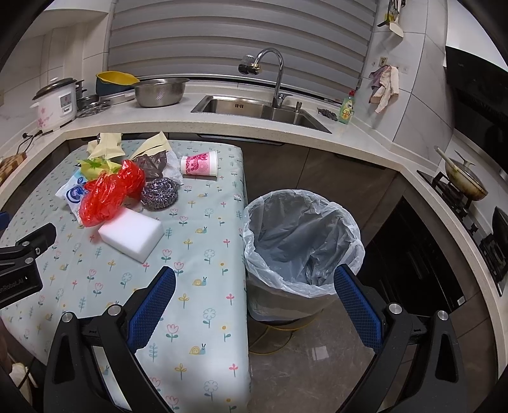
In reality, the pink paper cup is 52 mm wide.
